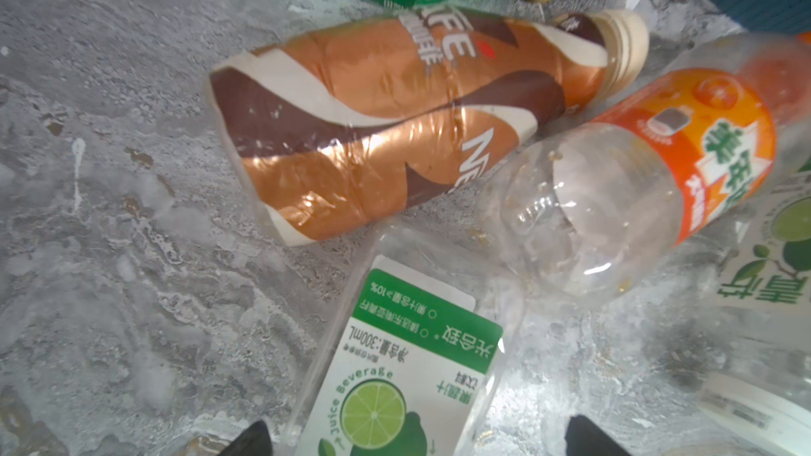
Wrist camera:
Query: A crop window starts centred on the image; to bring it closer to the orange-label bottle at 699,115, should it slide left or right?
Result: Right.
Query: If you numbered the orange-label bottle at 699,115 and the brown bottle at 371,113 from left to right, which would get number 1: the brown bottle at 371,113 or the orange-label bottle at 699,115?
Result: The brown bottle.
